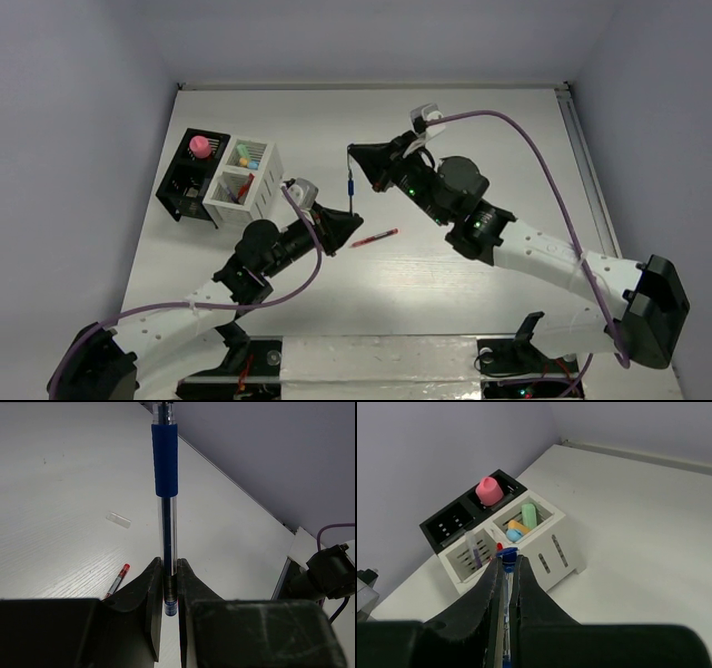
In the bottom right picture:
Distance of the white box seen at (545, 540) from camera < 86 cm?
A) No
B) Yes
B
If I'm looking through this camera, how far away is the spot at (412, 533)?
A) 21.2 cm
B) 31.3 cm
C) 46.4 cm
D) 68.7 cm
D
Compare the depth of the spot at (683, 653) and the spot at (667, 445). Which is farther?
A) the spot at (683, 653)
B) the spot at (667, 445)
B
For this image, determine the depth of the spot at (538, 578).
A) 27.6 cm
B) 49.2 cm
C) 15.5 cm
B
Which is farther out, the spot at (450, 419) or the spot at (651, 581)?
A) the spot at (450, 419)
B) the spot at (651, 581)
A
